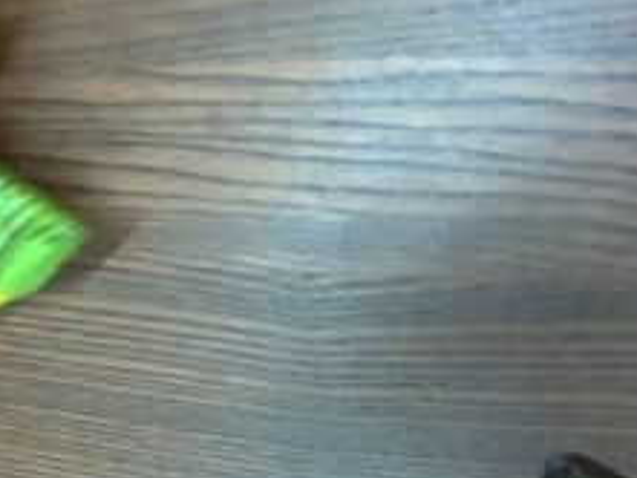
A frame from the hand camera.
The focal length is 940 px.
<question>What's the 3D distance the surface at [281, 177] to the surface at [240, 154]?</question>
<answer>0.6 inches</answer>
<question>The surface at [344, 33] is how far from the camera?</question>
<answer>12.7 inches</answer>
<question>What distance separates the surface at [27, 467] from the camera?</question>
<answer>14.0 inches</answer>
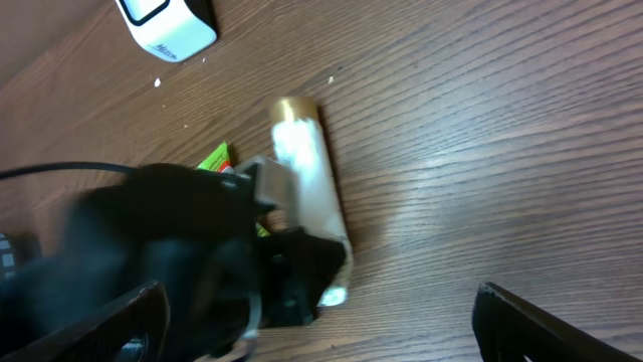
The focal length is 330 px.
<question>What's the 3D distance the surface at [147, 320] to the surface at [308, 317]?</question>
<answer>6.0 inches</answer>
<question>The surface at [308, 317] is how far from the camera?</question>
<answer>8.7 inches</answer>
<question>What distance separates the surface at [133, 228] from the camera?</question>
<answer>5.1 inches</answer>
